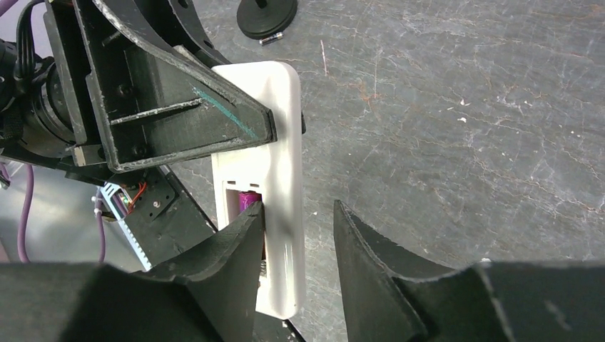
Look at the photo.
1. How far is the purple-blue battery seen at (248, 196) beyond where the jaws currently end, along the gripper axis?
0.2 inches
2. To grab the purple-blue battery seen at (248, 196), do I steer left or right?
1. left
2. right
1
